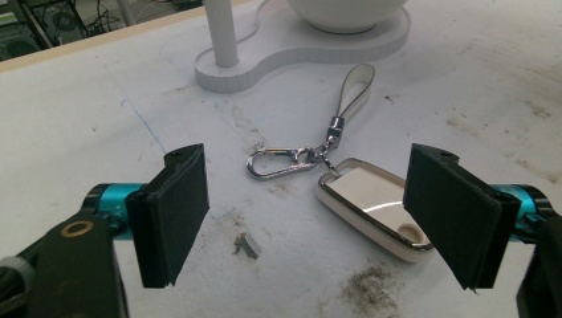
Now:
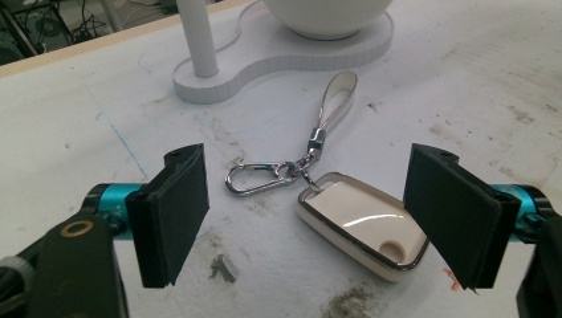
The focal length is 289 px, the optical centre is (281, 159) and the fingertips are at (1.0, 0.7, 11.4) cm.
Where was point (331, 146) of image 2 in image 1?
[350, 135]
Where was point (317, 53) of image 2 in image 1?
[334, 46]
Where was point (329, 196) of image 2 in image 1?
[348, 181]
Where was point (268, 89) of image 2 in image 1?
[287, 80]
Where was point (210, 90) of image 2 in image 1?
[230, 79]
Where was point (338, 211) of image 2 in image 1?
[358, 195]
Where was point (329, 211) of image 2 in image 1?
[349, 194]
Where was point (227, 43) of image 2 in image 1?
[246, 35]
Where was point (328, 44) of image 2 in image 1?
[345, 37]
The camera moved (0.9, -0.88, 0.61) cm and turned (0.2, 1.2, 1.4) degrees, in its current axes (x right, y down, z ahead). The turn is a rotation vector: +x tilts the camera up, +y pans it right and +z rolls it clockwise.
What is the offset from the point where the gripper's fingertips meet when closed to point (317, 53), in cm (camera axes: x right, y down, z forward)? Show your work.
Match in image 1: (334, 46)
Lens distortion: small
Without the rotation = (334, 46) rotated by (-0.2, -1.2, -1.4) degrees = (325, 46)
Parallax in x = 325 - 317 = 8 px, too small to triangulate
Depth by eye: about 26.4 cm
Right of the camera = (x - centre x) * depth / focal length = (317 - 281) * 26.4 / 289 = 3.3 cm
Down from the camera = (y - centre y) * depth / focal length = (53 - 159) * 26.4 / 289 = -9.7 cm
Offset = (right, down, depth) - fingertips = (3.3, -9.7, 26.4) - (1.0, 0.7, 11.4) = (2.3, -10.4, 15.0) cm
Between the fingers? no
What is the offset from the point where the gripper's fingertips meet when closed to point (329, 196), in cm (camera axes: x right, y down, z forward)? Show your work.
Match in image 1: (348, 181)
Lens distortion: small
Without the rotation = (348, 181) rotated by (-0.2, -1.2, -1.4) degrees = (342, 180)
Parallax in y = 180 - 196 = -16 px
Pixels from centre = 180 - 159 = 21 px
Depth = (focal length * move down - pixels from centre * move ahead) / parallax = (289 * (-0.88) - 21 * 0.61) / (-16) = (-254.32 - 12.81) / (-16) = -267.13 / (-16) = 16.7 cm
Right of the camera = (x - centre x) * depth / focal length = (329 - 281) * 16.7 / 289 = 2.8 cm
Down from the camera = (y - centre y) * depth / focal length = (196 - 159) * 16.7 / 289 = 2.1 cm
Offset = (right, down, depth) - fingertips = (2.8, 2.1, 16.7) - (1.0, 0.7, 11.4) = (1.8, 1.4, 5.3) cm
Between the fingers? no
